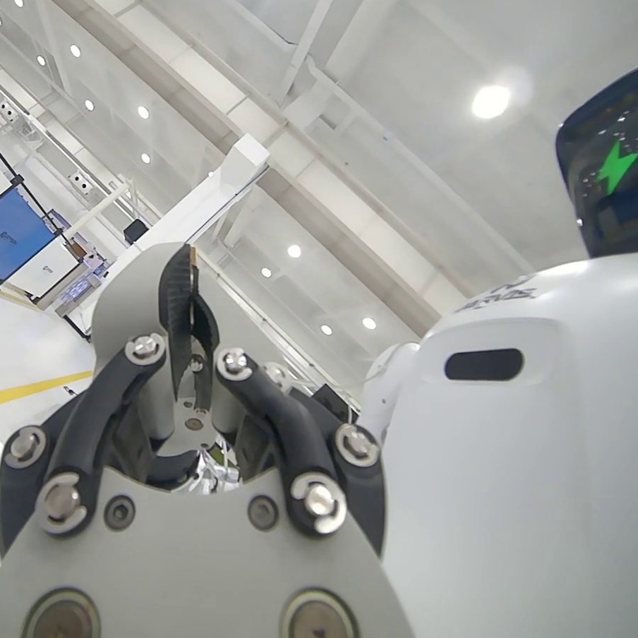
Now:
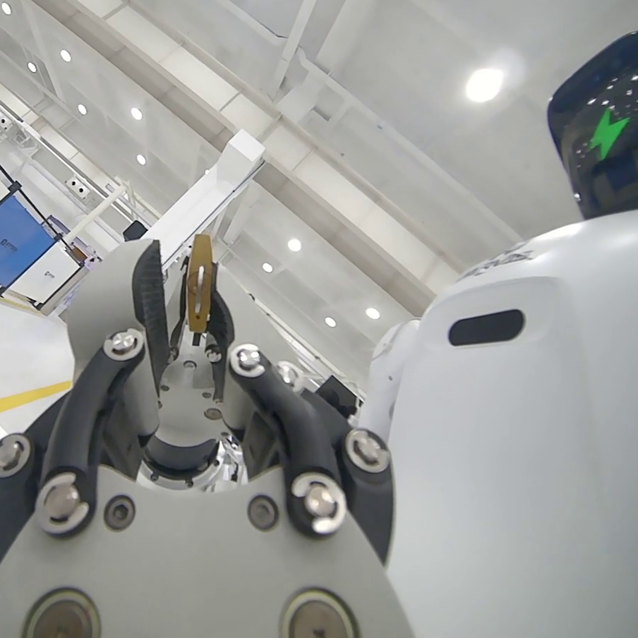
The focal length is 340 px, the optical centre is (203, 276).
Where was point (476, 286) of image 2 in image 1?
[475, 319]
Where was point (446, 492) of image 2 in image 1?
[434, 532]
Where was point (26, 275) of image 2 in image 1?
[24, 269]
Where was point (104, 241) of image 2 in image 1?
[105, 238]
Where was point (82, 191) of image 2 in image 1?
[85, 187]
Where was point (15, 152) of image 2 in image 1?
[20, 144]
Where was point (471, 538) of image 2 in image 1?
[456, 581]
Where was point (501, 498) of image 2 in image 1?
[489, 544]
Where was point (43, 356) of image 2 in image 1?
[37, 351]
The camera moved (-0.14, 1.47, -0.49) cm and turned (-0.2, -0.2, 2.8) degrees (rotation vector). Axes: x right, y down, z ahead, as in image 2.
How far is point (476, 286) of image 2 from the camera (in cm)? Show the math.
Match in image 1: (475, 319)
Lens distortion: too large to triangulate
Depth by eye ≈ 26.4 cm
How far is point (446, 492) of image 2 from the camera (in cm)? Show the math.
Match in image 1: (434, 532)
Lens distortion: too large to triangulate
Depth by eye ≈ 20.3 cm
